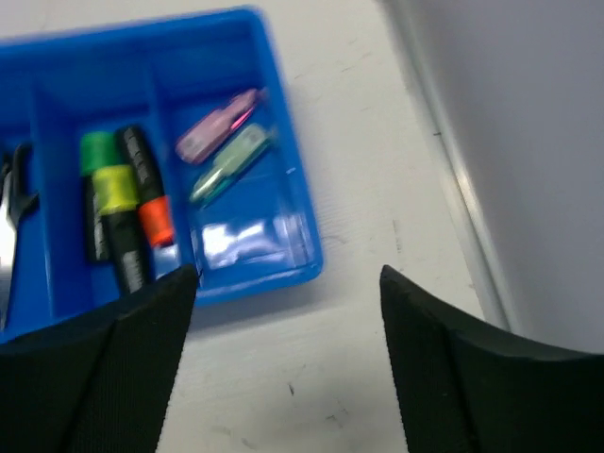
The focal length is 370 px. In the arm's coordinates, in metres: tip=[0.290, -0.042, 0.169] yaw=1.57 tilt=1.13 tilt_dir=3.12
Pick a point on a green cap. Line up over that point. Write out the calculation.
Green cap: pixel (99, 153)
Spot straight below the gripper: (285, 290)
Offset right in the image ≈ -0.153 m
Offset up in the image ≈ 0.111 m
Image right, in the arm's axes = (cos(yaw), sin(yaw)) = (cos(1.57), sin(1.57)) = (0.001, 1.000)
Image up, in the arm's axes = (-sin(yaw), cos(yaw)) = (-1.000, 0.001)
Move = offset right * image right + offset up * image up = -0.153 * (0.001, 1.000) + 0.111 * (-1.000, 0.001) = (-0.111, -0.153) m
New position = tip + move = (0.290, -0.042) + (-0.111, -0.153) = (0.179, -0.195) m
Length of the move = sqrt((-0.111)^2 + (-0.153)^2) = 0.189 m
Already lined up (within 0.02 m)? 0.189 >= 0.02, so no
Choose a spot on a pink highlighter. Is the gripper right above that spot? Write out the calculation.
Pink highlighter: pixel (209, 134)
Spot straight below the gripper: (285, 290)
Offset right in the image ≈ -0.068 m
Offset up in the image ≈ 0.134 m
Image right, in the arm's axes = (cos(yaw), sin(yaw)) = (cos(1.57), sin(1.57)) = (0.001, 1.000)
Image up, in the arm's axes = (-sin(yaw), cos(yaw)) = (-1.000, 0.001)
Move = offset right * image right + offset up * image up = -0.068 * (0.001, 1.000) + 0.134 * (-1.000, 0.001) = (-0.134, -0.068) m
New position = tip + move = (0.290, -0.042) + (-0.134, -0.068) = (0.156, -0.110) m
Length of the move = sqrt((-0.134)^2 + (-0.068)^2) = 0.150 m
Lined up (within 0.02 m)? 0.150 >= 0.02, so no
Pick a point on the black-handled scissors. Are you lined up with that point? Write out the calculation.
Black-handled scissors: pixel (17, 203)
Spot straight below the gripper: (285, 290)
Offset right in the image ≈ -0.217 m
Offset up in the image ≈ 0.071 m
Image right, in the arm's axes = (cos(yaw), sin(yaw)) = (cos(1.57), sin(1.57)) = (0.001, 1.000)
Image up, in the arm's axes = (-sin(yaw), cos(yaw)) = (-1.000, 0.001)
Move = offset right * image right + offset up * image up = -0.217 * (0.001, 1.000) + 0.071 * (-1.000, 0.001) = (-0.071, -0.217) m
New position = tip + move = (0.290, -0.042) + (-0.071, -0.217) = (0.219, -0.259) m
Length of the move = sqrt((-0.071)^2 + (-0.217)^2) = 0.228 m
Lined up (within 0.02 m)? 0.228 >= 0.02, so no
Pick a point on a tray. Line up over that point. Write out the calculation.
Tray: pixel (158, 75)
Spot straight below the gripper: (285, 290)
Offset right in the image ≈ -0.104 m
Offset up in the image ≈ 0.168 m
Image right, in the arm's axes = (cos(yaw), sin(yaw)) = (cos(1.57), sin(1.57)) = (0.001, 1.000)
Image up, in the arm's axes = (-sin(yaw), cos(yaw)) = (-1.000, 0.001)
Move = offset right * image right + offset up * image up = -0.104 * (0.001, 1.000) + 0.168 * (-1.000, 0.001) = (-0.168, -0.104) m
New position = tip + move = (0.290, -0.042) + (-0.168, -0.104) = (0.122, -0.146) m
Length of the move = sqrt((-0.168)^2 + (-0.104)^2) = 0.198 m
Already lined up (within 0.02 m)? 0.198 >= 0.02, so no
